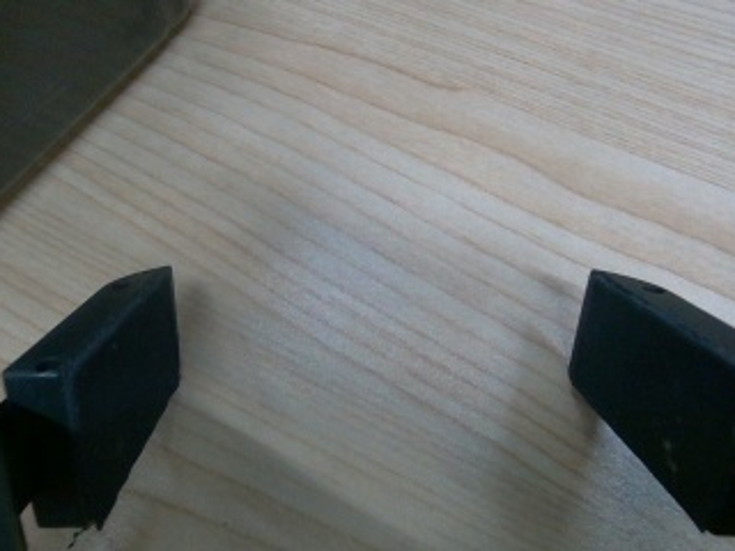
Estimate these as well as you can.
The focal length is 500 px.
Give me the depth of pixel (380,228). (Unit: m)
Around 0.117 m.

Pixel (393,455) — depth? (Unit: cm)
Looks like 9.4 cm.

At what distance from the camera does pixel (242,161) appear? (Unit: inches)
I'd say 4.9 in.

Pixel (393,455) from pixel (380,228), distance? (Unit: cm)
My estimate is 5.0 cm.

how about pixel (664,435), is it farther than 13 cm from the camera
No

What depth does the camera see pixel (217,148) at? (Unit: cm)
Roughly 12.5 cm.

